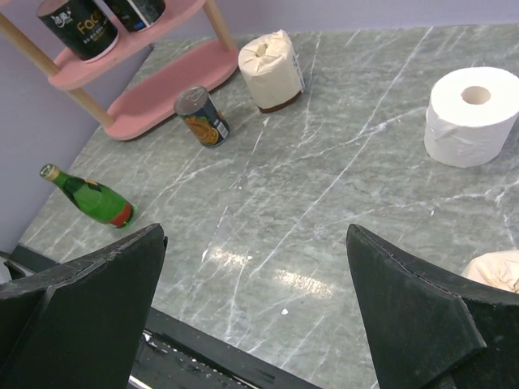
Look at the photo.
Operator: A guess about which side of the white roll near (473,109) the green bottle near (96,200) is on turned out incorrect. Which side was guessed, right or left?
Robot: right
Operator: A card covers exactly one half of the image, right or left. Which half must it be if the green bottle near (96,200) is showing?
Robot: right
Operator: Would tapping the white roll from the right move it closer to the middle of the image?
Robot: yes
